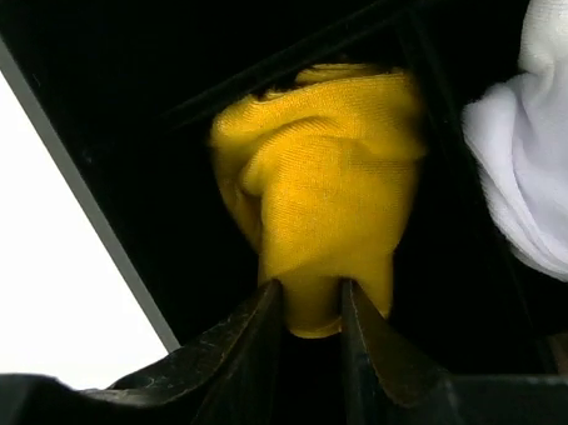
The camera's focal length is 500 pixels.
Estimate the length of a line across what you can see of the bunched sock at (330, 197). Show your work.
Actual size ≈ 5.7 cm
Opposite edges: (241, 229), (418, 166)
Size in the image = √((418 − 241)² + (229 − 166)²) = 188 px
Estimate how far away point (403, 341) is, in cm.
9.6
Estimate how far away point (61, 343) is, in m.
0.252
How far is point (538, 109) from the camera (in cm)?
11.5
